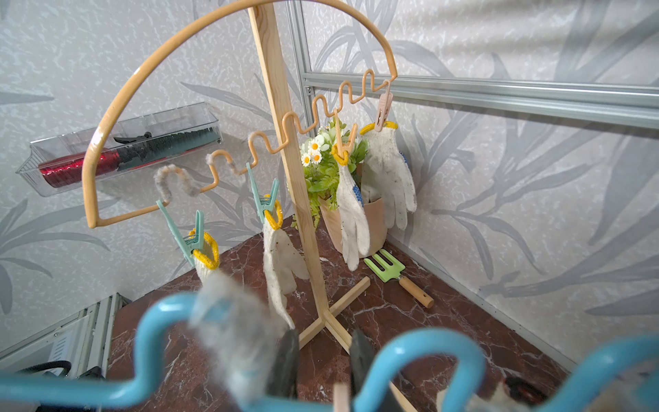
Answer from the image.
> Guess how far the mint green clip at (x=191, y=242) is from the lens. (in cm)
24.5 centimeters
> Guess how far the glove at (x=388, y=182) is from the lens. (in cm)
45.8 centimeters
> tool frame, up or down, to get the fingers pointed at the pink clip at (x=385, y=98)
up
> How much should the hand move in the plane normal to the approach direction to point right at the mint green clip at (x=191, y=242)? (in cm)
14.0 centimeters left, then 5.2 centimeters down
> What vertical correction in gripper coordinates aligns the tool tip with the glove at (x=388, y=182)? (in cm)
7.6 centimeters down
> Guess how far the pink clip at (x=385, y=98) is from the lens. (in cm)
37.0 centimeters
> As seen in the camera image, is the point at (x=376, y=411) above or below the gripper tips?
below
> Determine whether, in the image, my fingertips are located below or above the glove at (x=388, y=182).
below
